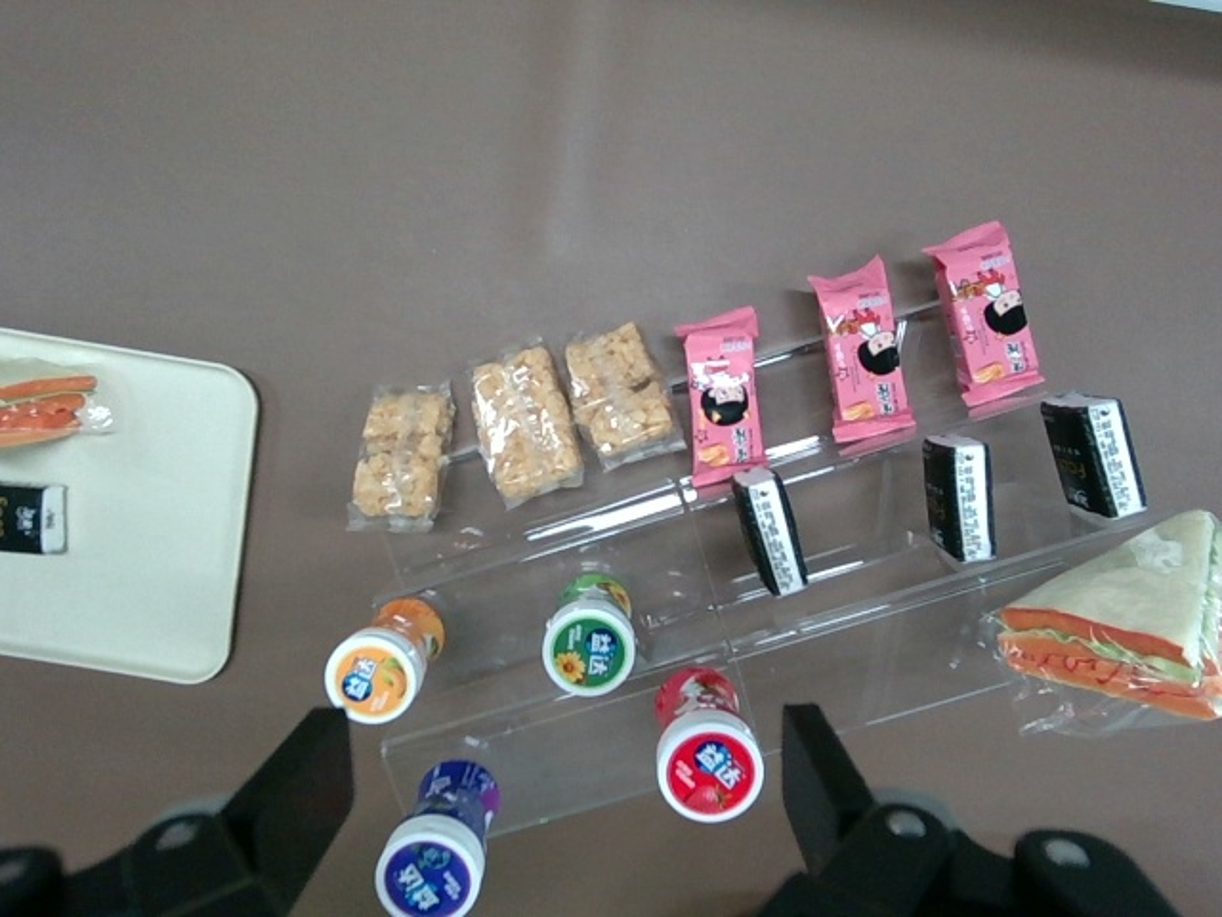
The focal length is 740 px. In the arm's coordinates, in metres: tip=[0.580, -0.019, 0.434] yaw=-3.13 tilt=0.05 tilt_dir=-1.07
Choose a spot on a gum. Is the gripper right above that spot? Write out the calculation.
Gum: at (592, 642)
Going straight down, the gripper lands at: (623, 480)
Offset right in the image ≈ -0.017 m
Offset up in the image ≈ -0.078 m
Image right, in the arm's axes = (cos(yaw), sin(yaw)) = (cos(-3.13), sin(-3.13)) = (-1.000, -0.012)
Image up, in the arm's axes = (-sin(yaw), cos(yaw)) = (0.012, -1.000)
Move = offset right × image right + offset up × image up = -0.017 × (-1.000, -0.012) + (-0.078) × (0.012, -1.000) = (0.016, 0.078) m
Target = tip + move = (0.580, -0.019) + (0.016, 0.078) = (0.596, 0.059) m
Length of the move = √(0.016² + 0.078²) = 0.080 m
Lined up (within 0.02 m)? 0.080 ≥ 0.02, so no
